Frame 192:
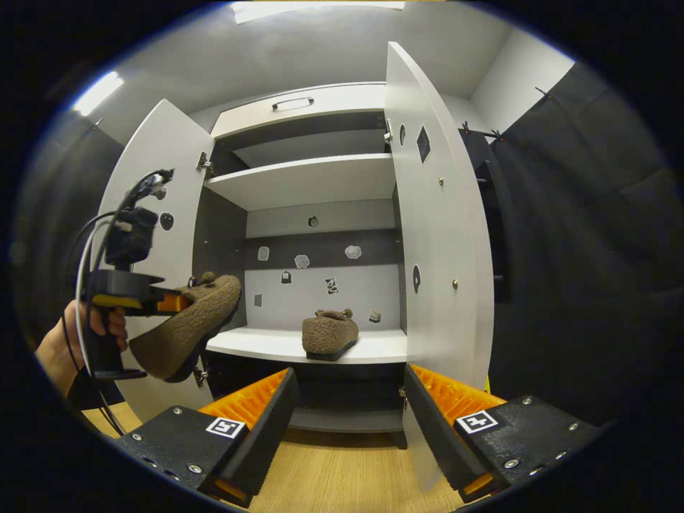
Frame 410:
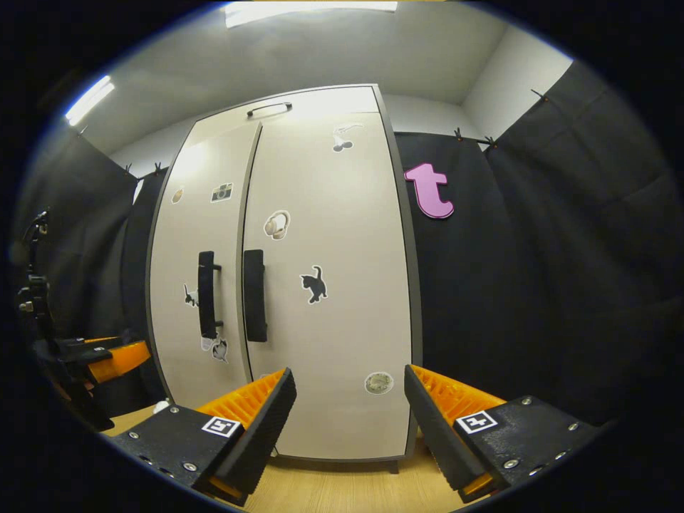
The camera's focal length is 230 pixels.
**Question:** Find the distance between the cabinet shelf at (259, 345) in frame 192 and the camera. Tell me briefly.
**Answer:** Approximately 47.7 cm.

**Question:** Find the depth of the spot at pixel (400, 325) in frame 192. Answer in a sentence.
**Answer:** Its depth is about 67.0 cm.

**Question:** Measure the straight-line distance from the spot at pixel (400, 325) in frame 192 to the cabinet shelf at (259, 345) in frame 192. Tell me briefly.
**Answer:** Straight line: 42.3 cm.

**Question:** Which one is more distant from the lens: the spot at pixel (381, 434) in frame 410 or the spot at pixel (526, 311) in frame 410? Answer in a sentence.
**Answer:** My answer is the spot at pixel (526, 311) in frame 410.

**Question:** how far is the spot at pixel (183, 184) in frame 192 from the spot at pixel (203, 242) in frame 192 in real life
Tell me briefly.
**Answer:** roughly 18.6 cm

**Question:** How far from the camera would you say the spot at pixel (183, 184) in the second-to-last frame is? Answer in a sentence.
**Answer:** It's 42.1 cm away.

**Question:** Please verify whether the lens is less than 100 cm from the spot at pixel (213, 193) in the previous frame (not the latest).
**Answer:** yes

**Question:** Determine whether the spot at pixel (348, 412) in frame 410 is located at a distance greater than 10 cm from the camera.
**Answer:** yes

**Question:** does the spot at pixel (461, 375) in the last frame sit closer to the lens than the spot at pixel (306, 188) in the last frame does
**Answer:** no

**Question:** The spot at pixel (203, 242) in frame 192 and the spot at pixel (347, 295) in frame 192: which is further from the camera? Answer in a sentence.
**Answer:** The farther one is the spot at pixel (347, 295) in frame 192.

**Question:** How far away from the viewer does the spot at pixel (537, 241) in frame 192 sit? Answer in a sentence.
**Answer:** Its depth is about 73.6 cm.

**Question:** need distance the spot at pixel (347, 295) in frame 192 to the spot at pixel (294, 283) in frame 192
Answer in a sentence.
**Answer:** They're about 18.0 cm apart.

